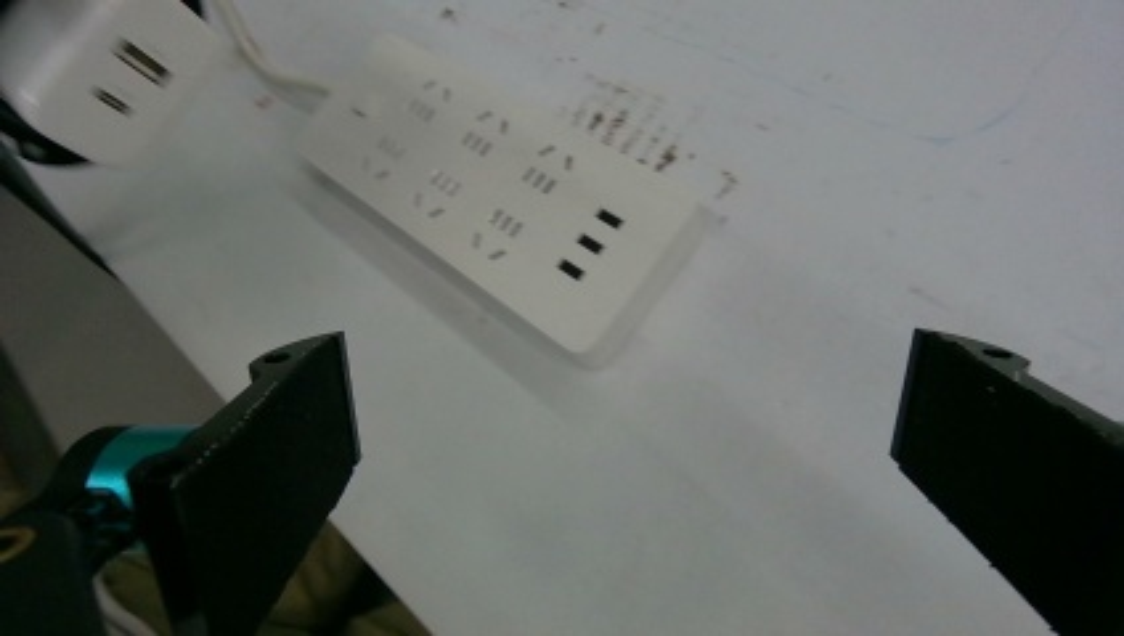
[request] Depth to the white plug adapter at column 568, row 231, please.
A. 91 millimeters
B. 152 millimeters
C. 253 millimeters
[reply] C
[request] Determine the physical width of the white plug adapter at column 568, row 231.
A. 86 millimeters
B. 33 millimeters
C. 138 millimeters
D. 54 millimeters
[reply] A
